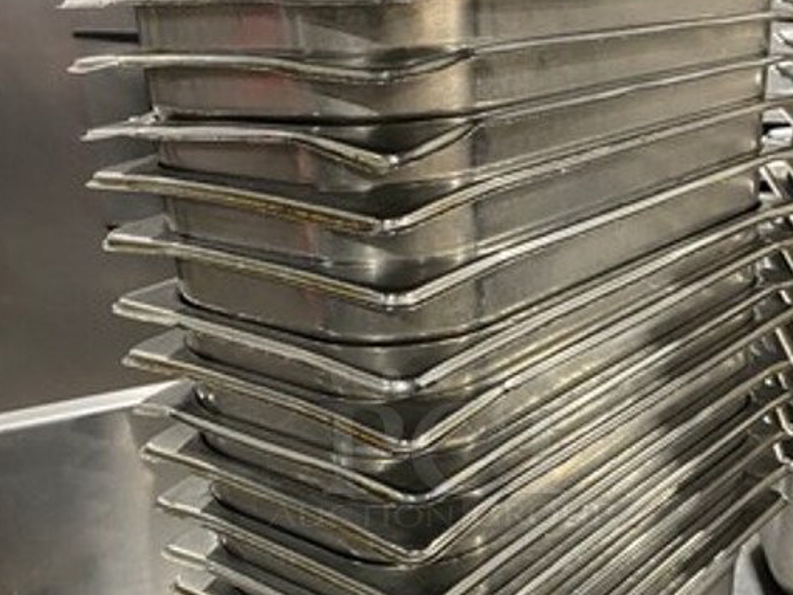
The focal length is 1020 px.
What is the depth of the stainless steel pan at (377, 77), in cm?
47.8
